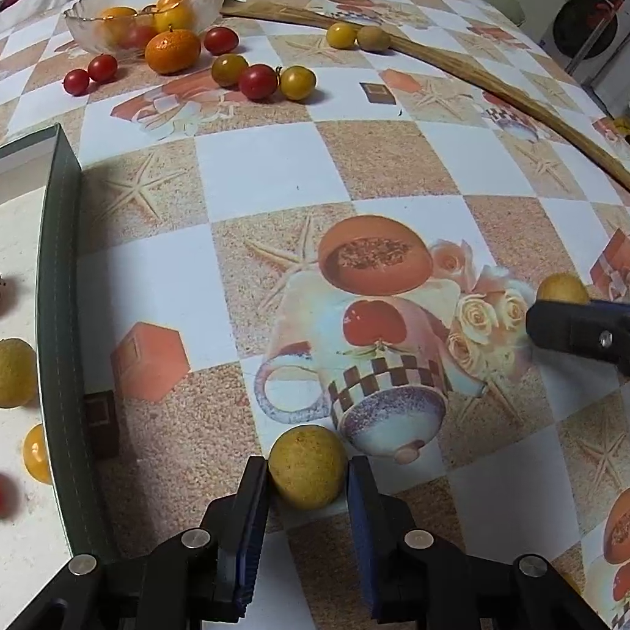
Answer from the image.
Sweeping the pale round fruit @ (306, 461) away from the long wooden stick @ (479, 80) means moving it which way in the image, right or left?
left
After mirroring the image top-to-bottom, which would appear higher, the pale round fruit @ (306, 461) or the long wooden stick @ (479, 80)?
the pale round fruit
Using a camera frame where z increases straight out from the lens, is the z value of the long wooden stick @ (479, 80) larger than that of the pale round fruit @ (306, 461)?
yes
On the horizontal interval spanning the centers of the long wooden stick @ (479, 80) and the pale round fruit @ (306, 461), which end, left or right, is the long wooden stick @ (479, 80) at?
right
